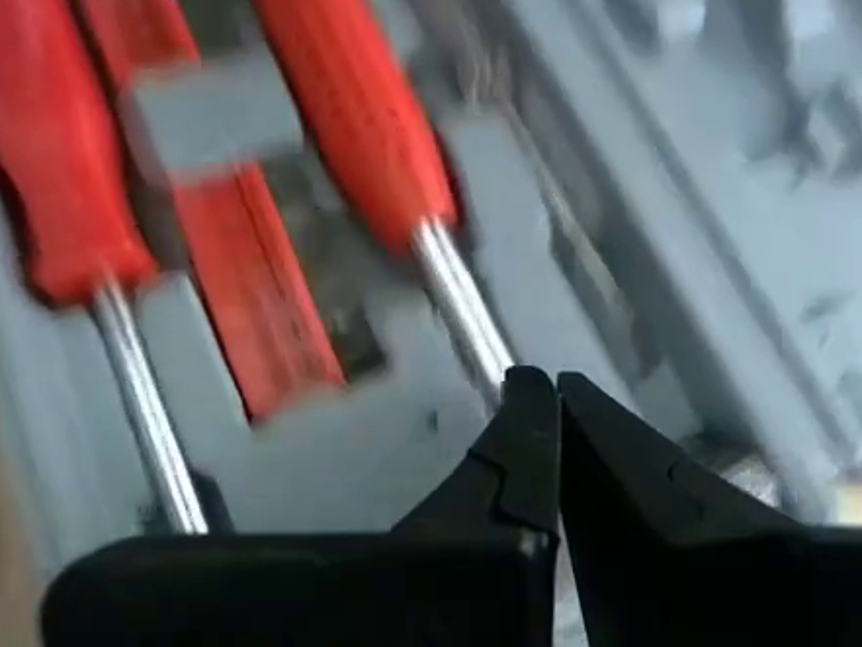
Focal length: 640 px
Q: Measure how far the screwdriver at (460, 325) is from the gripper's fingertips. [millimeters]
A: approx 23 mm
